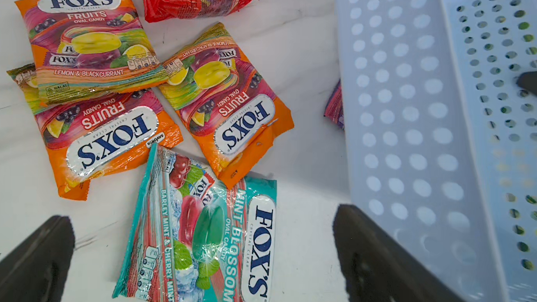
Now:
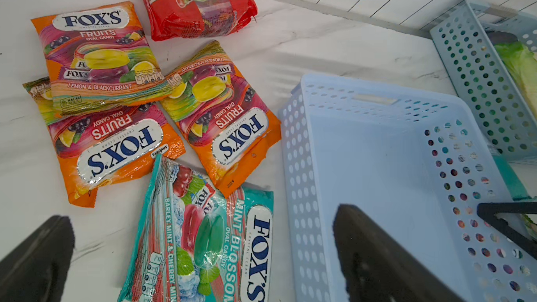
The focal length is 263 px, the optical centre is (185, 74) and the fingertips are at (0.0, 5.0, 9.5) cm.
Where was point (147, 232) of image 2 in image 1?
[143, 225]
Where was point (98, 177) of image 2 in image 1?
[89, 169]
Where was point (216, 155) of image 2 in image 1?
[219, 145]
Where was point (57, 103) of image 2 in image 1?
[43, 92]
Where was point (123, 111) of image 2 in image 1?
[115, 98]
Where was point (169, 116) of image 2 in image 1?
[168, 103]
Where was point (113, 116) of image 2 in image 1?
[105, 104]
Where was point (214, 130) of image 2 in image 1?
[217, 119]
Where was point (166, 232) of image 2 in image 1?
[163, 225]
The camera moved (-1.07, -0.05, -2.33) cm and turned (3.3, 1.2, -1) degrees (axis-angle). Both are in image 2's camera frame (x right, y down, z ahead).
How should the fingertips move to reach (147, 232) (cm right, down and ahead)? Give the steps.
Match in image 1: (143, 225)
Lens distortion: small
Without the rotation = (143, 225) rotated by (-3.3, -1.2, 1) degrees = (133, 246)
Disparity in x = 133 − 147 = -14 px
Pixels from centre = 133 − 185 = -52 px
Depth = (focal length × move right − pixels from centre × move ahead) ÷ disparity = (263 × (-1.07) − (-52) × (-2.33)) ÷ (-14) = (-281.41 − 121.16) ÷ (-14) = -402.57 ÷ (-14) = 28.8 cm
Right of the camera ≈ -4.2 cm
Down from the camera ≈ 16.2 cm
Offset = (right, down, depth) − fingertips = (-4.2, 16.2, 28.8) − (0.0, 5.0, 9.5) = (-4.2, 11.2, 19.3) cm
Between the fingers? no
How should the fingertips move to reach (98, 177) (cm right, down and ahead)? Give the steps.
Match in image 1: (89, 169)
Lens distortion: small
Without the rotation = (89, 169) rotated by (-3.3, -1.2, 1) degrees = (79, 186)
Disparity in x = 79 − 98 = -19 px
Pixels from centre = 79 − 185 = -106 px
Depth = (focal length × move right − pixels from centre × move ahead) ÷ disparity = (263 × (-1.07) − (-106) × (-2.33)) ÷ (-19) = (-281.41 − 246.98) ÷ (-19) = -528.39 ÷ (-19) = 27.8 cm
Right of the camera ≈ -9.3 cm
Down from the camera ≈ 10.2 cm
Offset = (right, down, depth) − fingertips = (-9.3, 10.2, 27.8) − (0.0, 5.0, 9.5) = (-9.3, 5.2, 18.3) cm
Between the fingers? no
